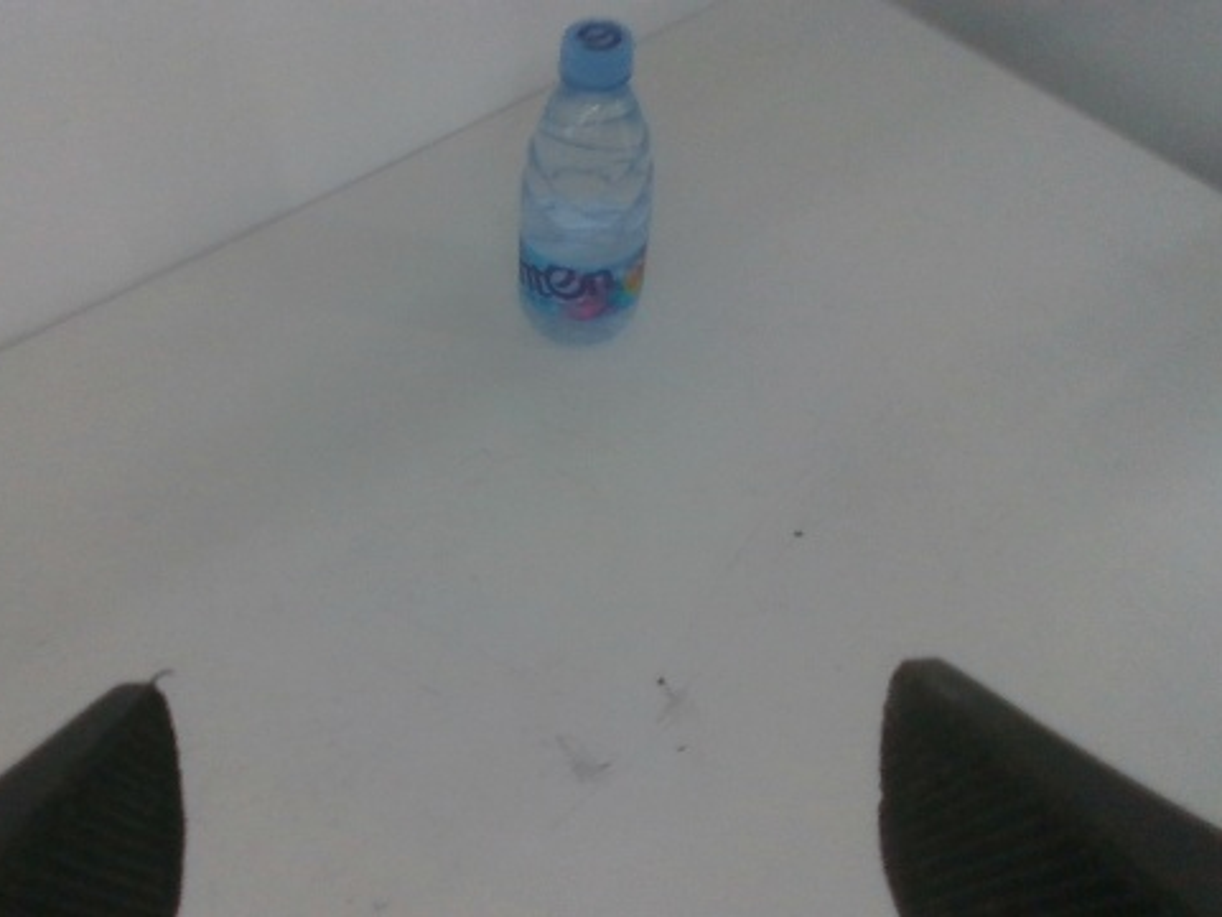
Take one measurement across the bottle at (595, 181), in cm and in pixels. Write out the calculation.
Real size ~ 6.1 cm
Edges: (523, 179), (650, 184)
Size in the image = sqrt((650 - 523)**2 + (184 - 179)**2) = 127 px
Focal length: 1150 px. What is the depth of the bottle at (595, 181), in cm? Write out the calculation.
Depth = focal length * real size / size in the image = 1150 * 6.1 / 127 = 55.2 cm
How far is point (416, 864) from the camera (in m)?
0.448
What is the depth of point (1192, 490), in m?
0.542
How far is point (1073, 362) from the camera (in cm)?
58.9
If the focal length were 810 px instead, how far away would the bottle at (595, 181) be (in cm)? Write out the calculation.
Depth = focal length * real size / size in the image = 810 * 6.1 / 127 = 38.9 cm
